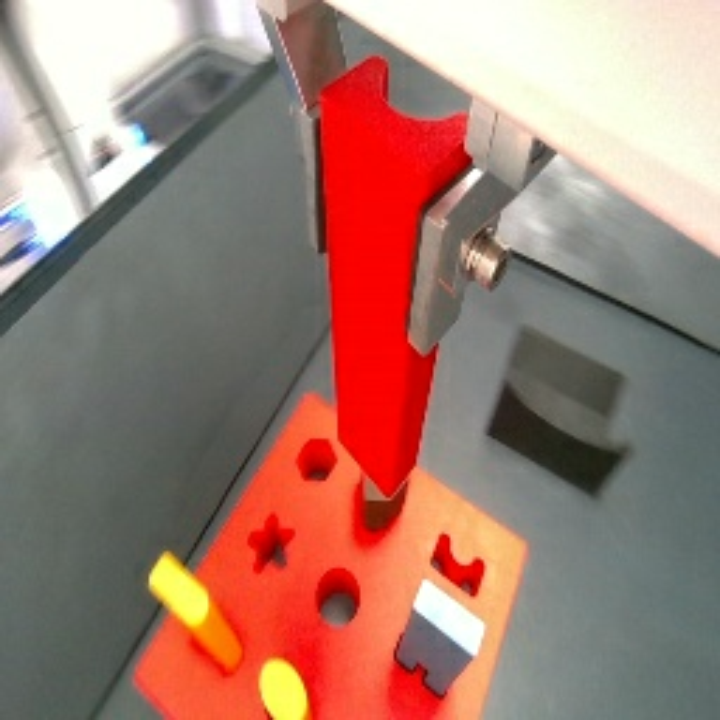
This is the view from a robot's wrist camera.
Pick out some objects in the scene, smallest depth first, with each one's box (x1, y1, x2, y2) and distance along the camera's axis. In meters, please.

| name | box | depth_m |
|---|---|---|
| yellow peg | [149, 551, 242, 672] | 0.259 |
| red shape sorting board | [135, 397, 526, 720] | 0.364 |

